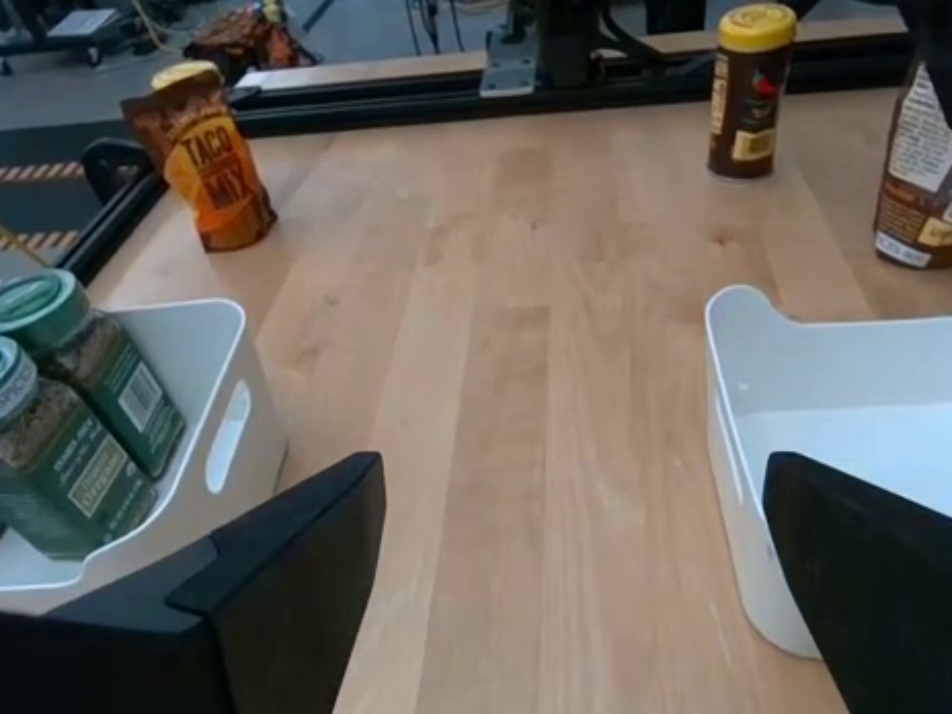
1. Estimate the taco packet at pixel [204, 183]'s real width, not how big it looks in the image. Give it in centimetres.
Approximately 6.2 cm.
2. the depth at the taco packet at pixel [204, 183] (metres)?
Roughly 0.471 m from the viewpoint.
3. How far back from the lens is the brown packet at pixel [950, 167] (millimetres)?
Around 351 mm.
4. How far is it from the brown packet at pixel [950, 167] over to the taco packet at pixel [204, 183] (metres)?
Estimated: 0.470 m.
